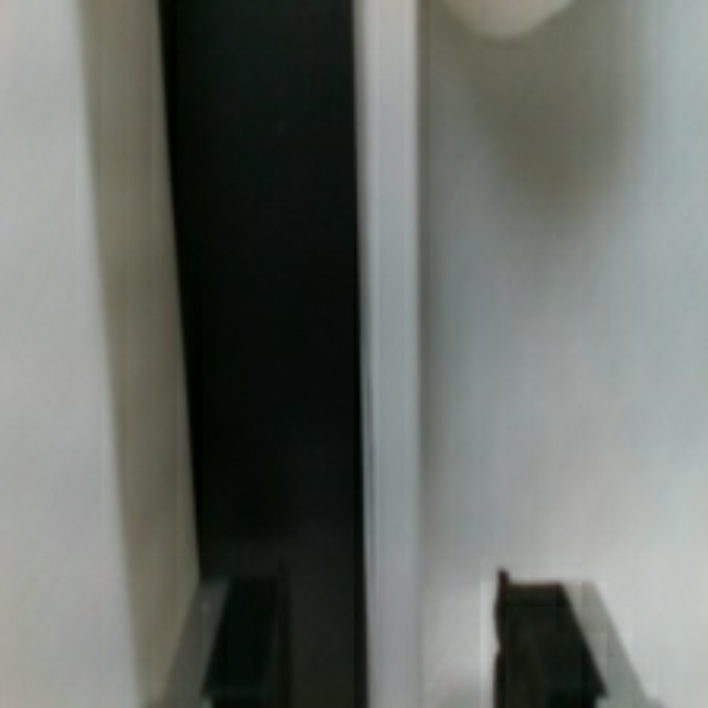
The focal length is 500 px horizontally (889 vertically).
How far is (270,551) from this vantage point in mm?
84

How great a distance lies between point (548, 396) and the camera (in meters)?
0.091

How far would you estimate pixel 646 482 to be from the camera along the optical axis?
0.094 metres

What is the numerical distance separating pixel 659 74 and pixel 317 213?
6.1 cm

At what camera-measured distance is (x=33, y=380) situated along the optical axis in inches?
2.47

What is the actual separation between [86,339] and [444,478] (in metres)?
0.059

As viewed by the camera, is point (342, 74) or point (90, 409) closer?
point (90, 409)

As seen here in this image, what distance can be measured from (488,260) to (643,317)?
2.9 centimetres

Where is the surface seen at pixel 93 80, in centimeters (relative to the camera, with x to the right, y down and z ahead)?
(-3.3, -1.9, 6.2)

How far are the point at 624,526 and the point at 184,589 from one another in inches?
3.11

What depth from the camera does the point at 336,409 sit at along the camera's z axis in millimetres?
83

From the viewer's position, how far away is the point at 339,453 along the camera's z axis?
3.27 inches

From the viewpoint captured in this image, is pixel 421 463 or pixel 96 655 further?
pixel 421 463

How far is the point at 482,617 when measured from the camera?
0.313ft

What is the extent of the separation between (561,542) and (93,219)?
0.083 m

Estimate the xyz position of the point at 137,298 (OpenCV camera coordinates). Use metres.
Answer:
(-0.032, -0.004, 0.073)

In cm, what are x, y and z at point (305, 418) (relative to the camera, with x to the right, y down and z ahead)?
(-0.9, 0.7, 8.3)

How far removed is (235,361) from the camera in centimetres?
8.1

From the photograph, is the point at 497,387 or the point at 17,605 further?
the point at 497,387

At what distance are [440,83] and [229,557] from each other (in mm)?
58

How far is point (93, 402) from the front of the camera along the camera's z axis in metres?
0.064
